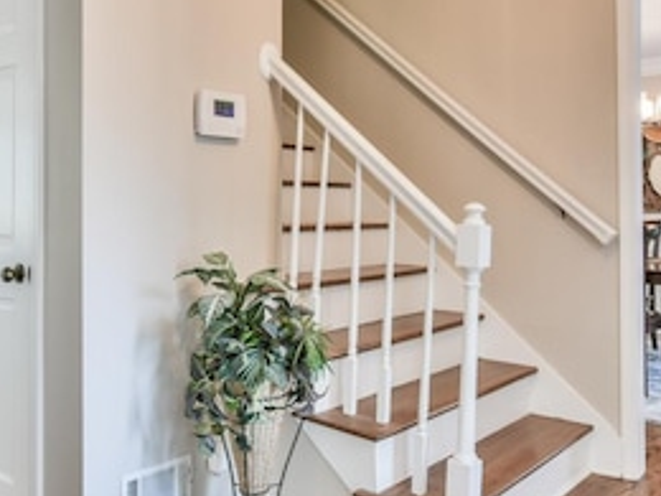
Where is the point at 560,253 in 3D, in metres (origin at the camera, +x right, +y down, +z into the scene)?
(0.95, 0.01, 3.26)

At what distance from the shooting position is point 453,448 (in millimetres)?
2735

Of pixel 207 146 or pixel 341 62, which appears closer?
pixel 207 146

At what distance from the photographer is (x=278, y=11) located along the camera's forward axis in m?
2.81

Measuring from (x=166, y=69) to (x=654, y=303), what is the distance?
3.74 m

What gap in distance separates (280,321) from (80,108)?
2.76 ft

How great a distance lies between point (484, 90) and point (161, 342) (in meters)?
1.85

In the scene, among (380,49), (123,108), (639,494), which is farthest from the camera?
(380,49)

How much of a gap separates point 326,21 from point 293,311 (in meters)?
2.02

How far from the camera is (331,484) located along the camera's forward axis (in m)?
2.57

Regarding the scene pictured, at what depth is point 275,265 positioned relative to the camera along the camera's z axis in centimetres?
283

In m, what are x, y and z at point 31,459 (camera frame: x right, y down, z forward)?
(-0.91, 0.64, 2.39)

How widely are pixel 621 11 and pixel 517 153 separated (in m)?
0.69

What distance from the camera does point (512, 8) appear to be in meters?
3.33

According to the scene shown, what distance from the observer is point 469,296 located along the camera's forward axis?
2317mm

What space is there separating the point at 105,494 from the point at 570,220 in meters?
2.05

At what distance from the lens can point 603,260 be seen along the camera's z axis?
3.15 m

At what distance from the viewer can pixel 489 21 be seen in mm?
3388

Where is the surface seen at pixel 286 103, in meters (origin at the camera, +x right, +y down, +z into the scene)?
(-0.17, -0.55, 2.89)

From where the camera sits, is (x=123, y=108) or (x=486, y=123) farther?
(x=486, y=123)

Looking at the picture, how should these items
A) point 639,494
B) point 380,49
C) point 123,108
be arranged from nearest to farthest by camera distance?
point 123,108
point 639,494
point 380,49

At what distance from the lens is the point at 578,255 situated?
3210 millimetres

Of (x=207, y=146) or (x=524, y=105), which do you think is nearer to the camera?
(x=207, y=146)
